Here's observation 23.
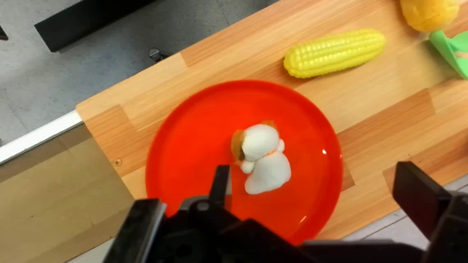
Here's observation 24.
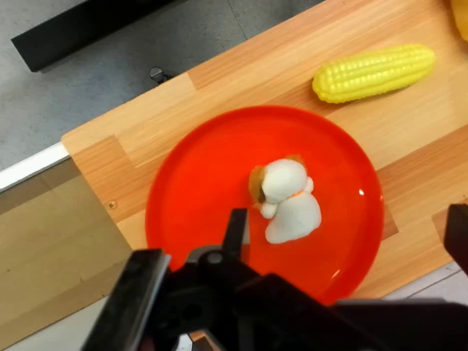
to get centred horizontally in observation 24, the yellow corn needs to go left.
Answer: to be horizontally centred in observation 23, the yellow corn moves left.
